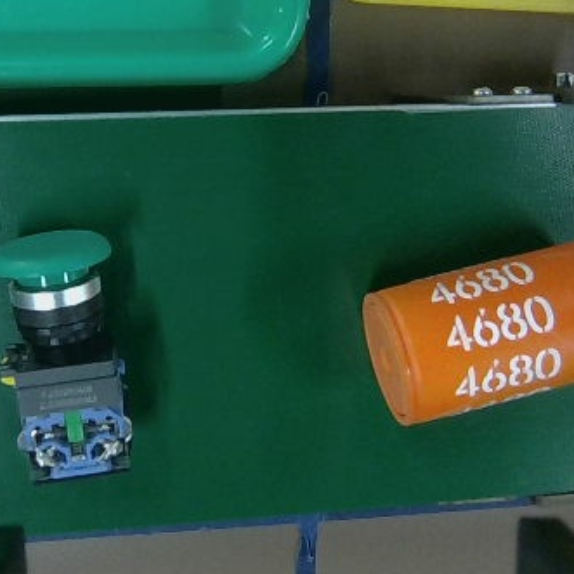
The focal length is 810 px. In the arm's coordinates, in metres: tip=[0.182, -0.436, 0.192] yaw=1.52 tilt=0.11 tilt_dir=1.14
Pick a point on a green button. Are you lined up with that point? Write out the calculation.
Green button: at (58, 257)
Going straight down, the gripper lands at: (203, 357)
Error right in the image ≈ -0.048 m
Error up in the image ≈ 0.041 m
Image right, in the arm's axes = (cos(yaw), sin(yaw)) = (cos(1.52), sin(1.52)) = (0.051, 0.999)
Image up, in the arm's axes = (-sin(yaw), cos(yaw)) = (-0.999, 0.051)
Move = error right × image right + error up × image up = -0.048 × (0.051, 0.999) + 0.041 × (-0.999, 0.051) = (-0.043, -0.046) m
New position = tip + move = (0.182, -0.436) + (-0.043, -0.046) = (0.139, -0.482) m
Length of the move = √((-0.043)² + (-0.046)²) = 0.063 m
Lined up (within 0.02 m)? 0.063 ≥ 0.02, so no
